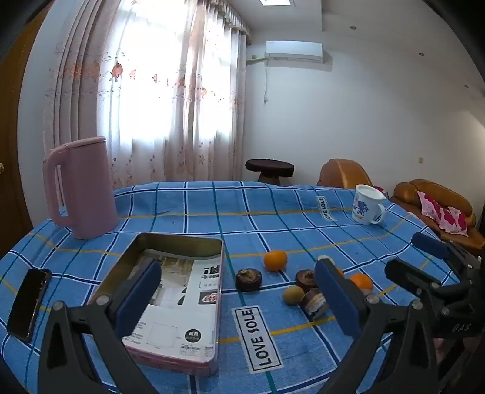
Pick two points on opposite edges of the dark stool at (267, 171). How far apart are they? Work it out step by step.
Real span ≈ 58.3 cm
Opposite edges: (245, 168), (293, 175)
Apparent span = √((293 − 245)² + (175 − 168)²) = 49 px
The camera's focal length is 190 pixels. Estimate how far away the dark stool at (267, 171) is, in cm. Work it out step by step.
Depth = focal length × real span ÷ apparent span = 190 × 58.3 ÷ 49 = 226.1 cm
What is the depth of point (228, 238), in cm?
37.2
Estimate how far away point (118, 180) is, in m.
0.940
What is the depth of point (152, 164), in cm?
119.6
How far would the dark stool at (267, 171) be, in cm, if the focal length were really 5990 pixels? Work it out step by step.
Depth = focal length × real span ÷ apparent span = 5990 × 58.3 ÷ 49 = 7126.9 cm
